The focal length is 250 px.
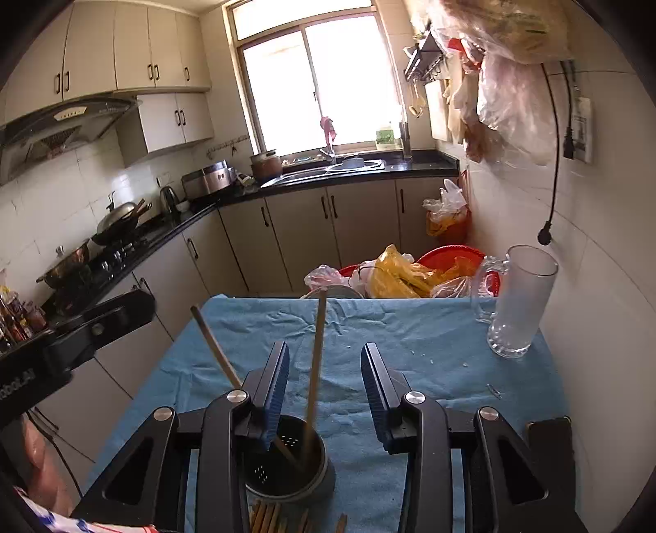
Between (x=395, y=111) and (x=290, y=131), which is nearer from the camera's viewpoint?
(x=395, y=111)

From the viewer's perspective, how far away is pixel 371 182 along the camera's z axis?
119.8 cm

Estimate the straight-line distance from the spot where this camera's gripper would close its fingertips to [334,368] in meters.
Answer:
0.246

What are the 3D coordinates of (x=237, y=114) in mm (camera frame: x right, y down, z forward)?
(-677, -1328, 1563)

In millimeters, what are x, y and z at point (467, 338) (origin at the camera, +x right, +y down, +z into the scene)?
(228, 88, 347)

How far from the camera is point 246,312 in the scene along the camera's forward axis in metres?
0.512

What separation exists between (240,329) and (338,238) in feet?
3.446

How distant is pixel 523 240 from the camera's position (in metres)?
0.521

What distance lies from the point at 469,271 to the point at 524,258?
0.489 meters

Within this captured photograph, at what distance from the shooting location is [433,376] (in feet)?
1.017

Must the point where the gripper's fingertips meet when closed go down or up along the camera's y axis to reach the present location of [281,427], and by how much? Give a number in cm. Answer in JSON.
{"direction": "down", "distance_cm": 9.4}

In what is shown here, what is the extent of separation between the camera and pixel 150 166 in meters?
1.403

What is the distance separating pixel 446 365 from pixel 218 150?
7.086ft

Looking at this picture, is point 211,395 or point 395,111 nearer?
point 211,395

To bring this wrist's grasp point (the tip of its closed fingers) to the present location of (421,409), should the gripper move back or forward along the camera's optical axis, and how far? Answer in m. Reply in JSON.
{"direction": "back", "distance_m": 0.055}

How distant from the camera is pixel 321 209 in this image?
1348 mm

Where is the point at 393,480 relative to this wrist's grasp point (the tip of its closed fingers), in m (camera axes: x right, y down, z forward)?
(0.075, 0.179, 0.076)

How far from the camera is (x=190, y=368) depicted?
15.62 inches

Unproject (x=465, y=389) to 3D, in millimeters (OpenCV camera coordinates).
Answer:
(191, 142, 277)

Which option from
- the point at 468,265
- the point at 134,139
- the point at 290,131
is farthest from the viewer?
the point at 290,131

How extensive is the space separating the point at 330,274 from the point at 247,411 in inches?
31.80

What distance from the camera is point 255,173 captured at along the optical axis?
1641 mm

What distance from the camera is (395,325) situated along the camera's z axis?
0.407m

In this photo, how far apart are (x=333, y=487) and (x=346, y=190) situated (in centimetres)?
126.9

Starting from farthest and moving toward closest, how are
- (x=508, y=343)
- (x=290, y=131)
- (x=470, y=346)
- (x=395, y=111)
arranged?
(x=290, y=131)
(x=395, y=111)
(x=470, y=346)
(x=508, y=343)

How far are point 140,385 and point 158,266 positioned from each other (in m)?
0.576

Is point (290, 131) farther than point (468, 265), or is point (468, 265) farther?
point (290, 131)
